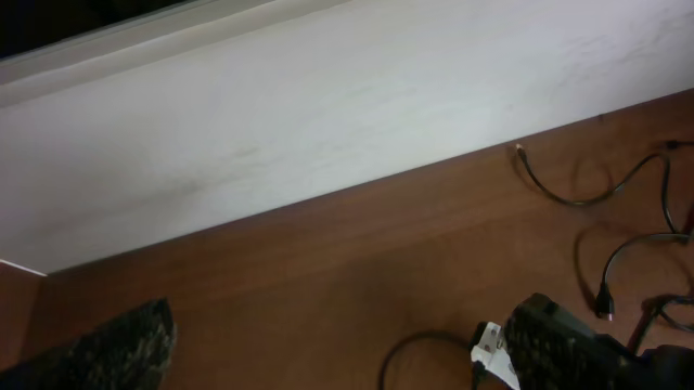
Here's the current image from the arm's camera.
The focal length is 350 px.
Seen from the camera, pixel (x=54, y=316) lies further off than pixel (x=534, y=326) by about 0.585 m.
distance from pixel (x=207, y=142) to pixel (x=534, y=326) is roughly 0.530 m
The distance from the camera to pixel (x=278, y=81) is 0.475 m.
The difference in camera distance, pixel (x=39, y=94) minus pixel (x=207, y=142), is -0.118 m.
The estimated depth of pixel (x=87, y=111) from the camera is 0.448 m.
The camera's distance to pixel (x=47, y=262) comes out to 0.697 m.
